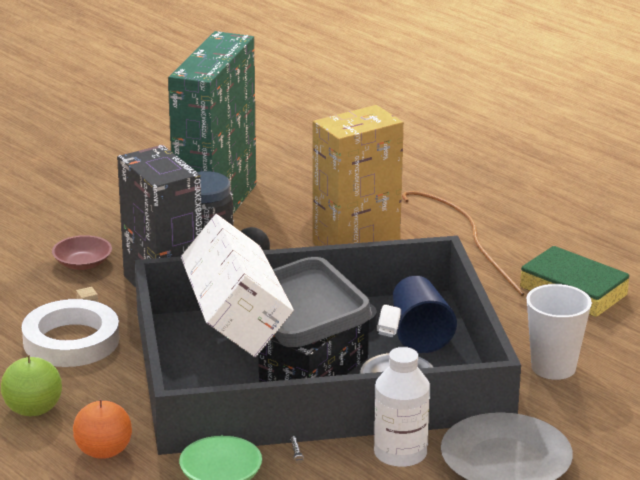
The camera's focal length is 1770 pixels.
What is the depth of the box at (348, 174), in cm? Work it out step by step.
Physical size ≈ 11.4 cm
Endpoints: (312, 174), (401, 176)
Apparent size = √((401 − 312)² + (176 − 174)²) = 89 px
Depth = focal length × physical size / apparent size = 1770 × 11.4 / 89 = 226.7 cm
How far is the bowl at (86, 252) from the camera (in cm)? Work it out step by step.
Physical size ≈ 7.4 cm
Endpoints: (52, 252), (110, 252)
Apparent size = 110 − 52 = 58 px
Depth = focal length × physical size / apparent size = 1770 × 7.4 / 58 = 225.8 cm
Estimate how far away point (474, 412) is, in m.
1.954
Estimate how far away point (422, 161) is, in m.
2.545
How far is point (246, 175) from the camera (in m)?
2.427
